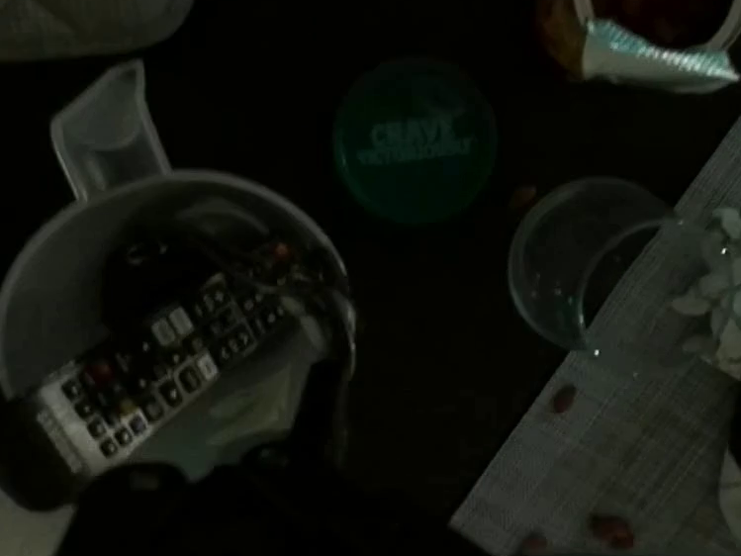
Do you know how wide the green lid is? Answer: 8.6 centimeters.
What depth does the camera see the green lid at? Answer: 37.2 centimeters.
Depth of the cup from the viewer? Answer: 27.3 centimeters.
